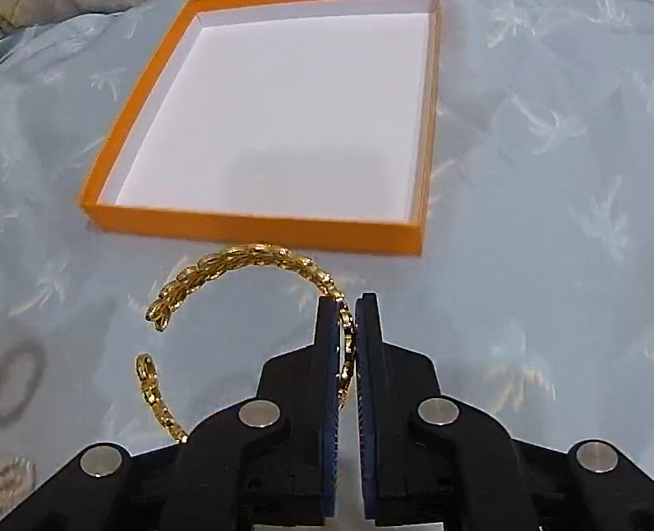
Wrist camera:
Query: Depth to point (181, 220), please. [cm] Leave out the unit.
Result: 27
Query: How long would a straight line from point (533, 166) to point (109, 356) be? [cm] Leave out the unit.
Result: 26
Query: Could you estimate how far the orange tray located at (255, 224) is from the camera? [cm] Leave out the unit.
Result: 26
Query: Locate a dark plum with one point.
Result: Not in this picture
